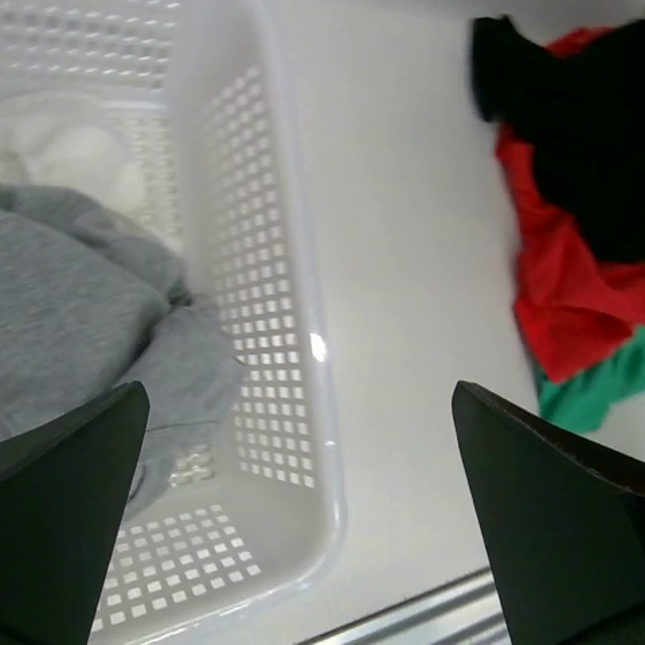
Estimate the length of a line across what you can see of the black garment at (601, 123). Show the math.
Physical size: about 20.7 cm
Endpoints: (601, 36), (601, 258)
Size in pixels = 258 - 36 = 222 px
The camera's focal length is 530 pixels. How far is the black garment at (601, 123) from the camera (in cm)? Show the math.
Depth = focal length * physical size / size in pixels = 530 * 20.7 / 222 = 49.4 cm
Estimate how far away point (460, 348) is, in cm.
47.3
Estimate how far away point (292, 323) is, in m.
0.30
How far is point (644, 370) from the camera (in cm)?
54.2
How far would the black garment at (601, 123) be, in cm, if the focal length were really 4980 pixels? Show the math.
Depth = focal length * physical size / size in pixels = 4980 * 20.7 / 222 = 464.4 cm
